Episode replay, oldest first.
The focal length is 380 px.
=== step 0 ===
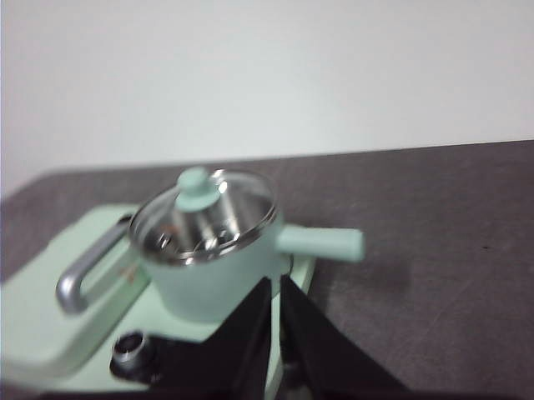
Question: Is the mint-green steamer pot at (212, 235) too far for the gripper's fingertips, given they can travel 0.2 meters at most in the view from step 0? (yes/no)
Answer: yes

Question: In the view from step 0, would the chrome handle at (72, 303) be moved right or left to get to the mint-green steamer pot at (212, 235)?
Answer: right

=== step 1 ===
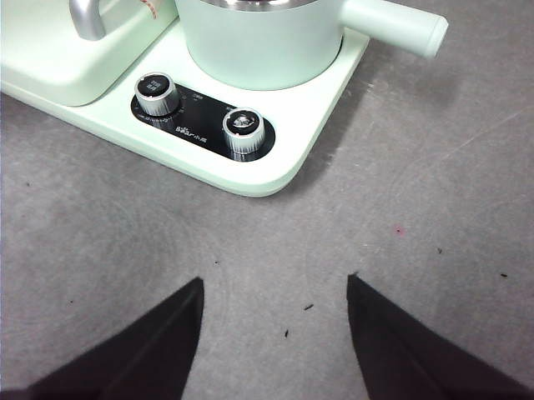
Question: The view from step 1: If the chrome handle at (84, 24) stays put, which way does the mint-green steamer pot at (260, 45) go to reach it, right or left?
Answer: left

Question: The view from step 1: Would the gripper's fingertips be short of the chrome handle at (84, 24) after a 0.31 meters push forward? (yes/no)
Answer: no

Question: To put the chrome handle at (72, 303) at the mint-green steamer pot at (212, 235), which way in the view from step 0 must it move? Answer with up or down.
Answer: up

